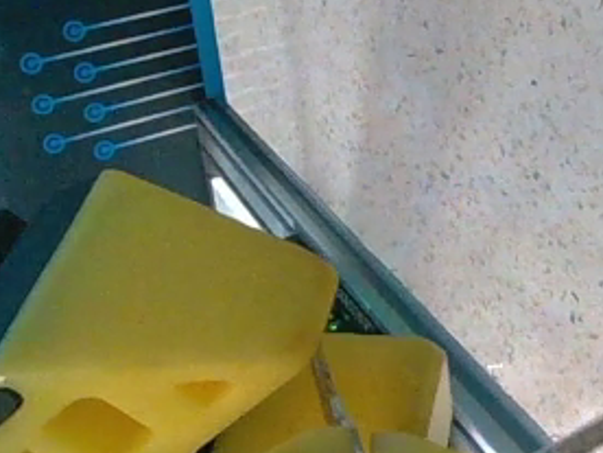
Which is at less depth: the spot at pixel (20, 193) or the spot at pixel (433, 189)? the spot at pixel (433, 189)
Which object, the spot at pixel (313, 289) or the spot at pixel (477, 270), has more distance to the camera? the spot at pixel (477, 270)
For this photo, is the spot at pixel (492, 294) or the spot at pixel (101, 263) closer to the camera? the spot at pixel (101, 263)
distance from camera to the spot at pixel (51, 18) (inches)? roughly 27.1 inches
